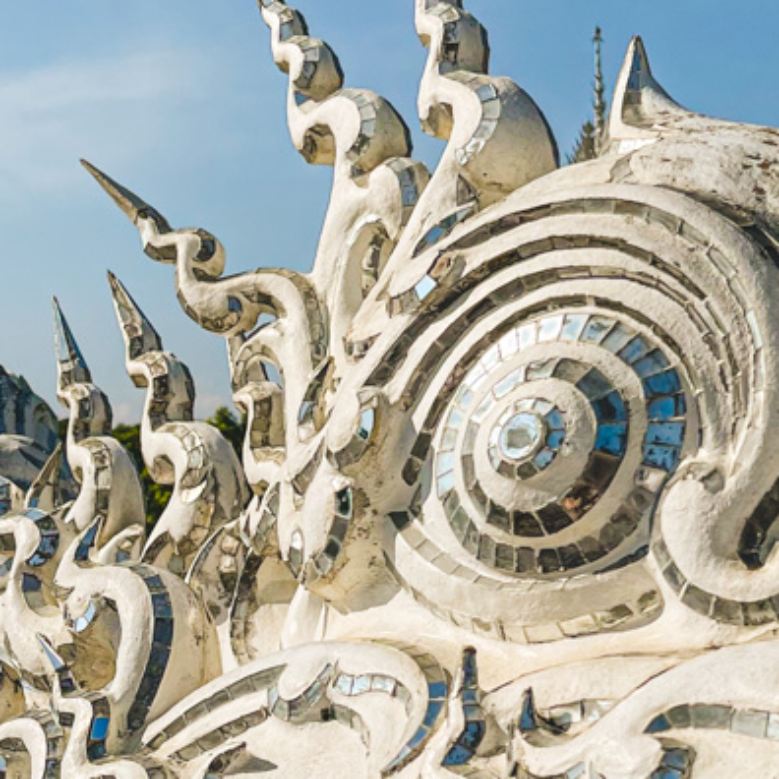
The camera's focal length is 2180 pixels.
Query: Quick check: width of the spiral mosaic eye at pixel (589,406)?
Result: 0.38 m
